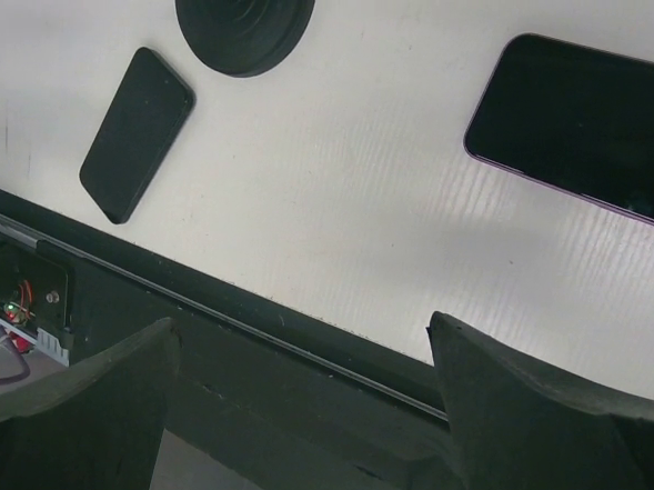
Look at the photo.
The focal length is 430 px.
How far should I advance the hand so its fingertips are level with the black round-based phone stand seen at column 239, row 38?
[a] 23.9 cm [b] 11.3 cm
[a]
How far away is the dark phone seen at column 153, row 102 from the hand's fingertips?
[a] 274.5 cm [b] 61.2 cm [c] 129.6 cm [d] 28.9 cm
[d]
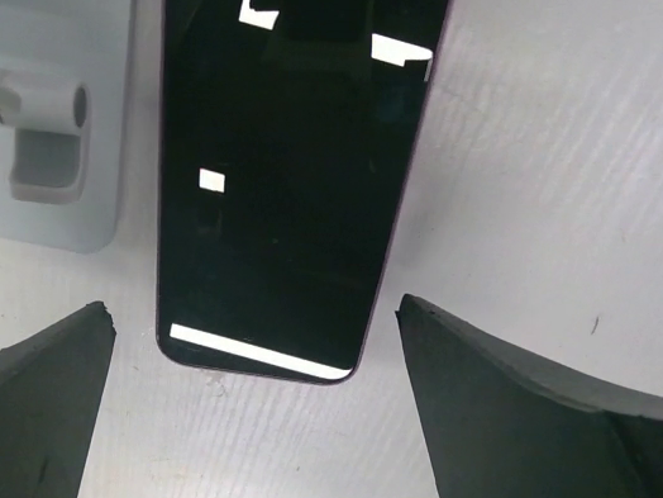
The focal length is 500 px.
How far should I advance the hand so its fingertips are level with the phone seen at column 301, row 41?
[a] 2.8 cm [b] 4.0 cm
[b]
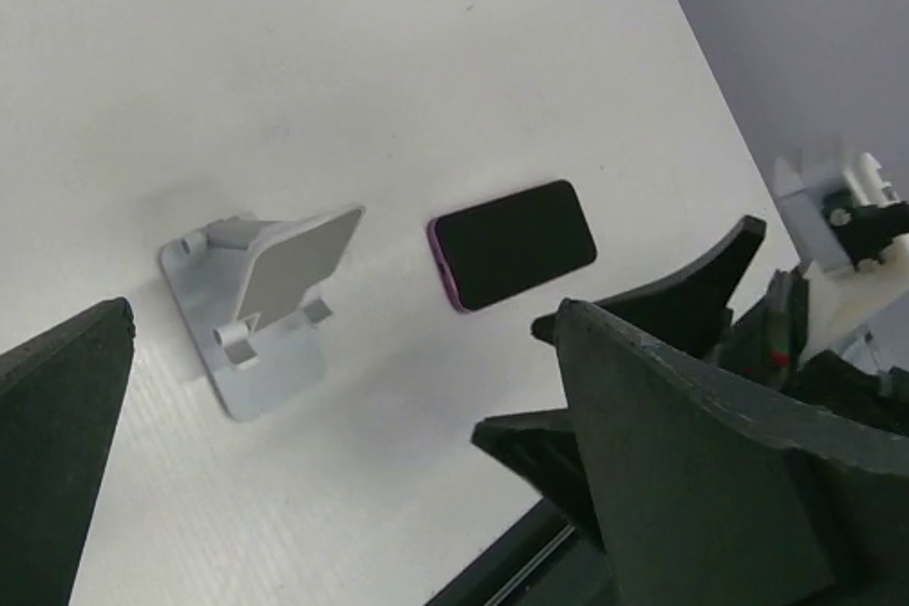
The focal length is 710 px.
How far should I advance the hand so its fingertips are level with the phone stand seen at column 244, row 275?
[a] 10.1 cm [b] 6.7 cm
[a]
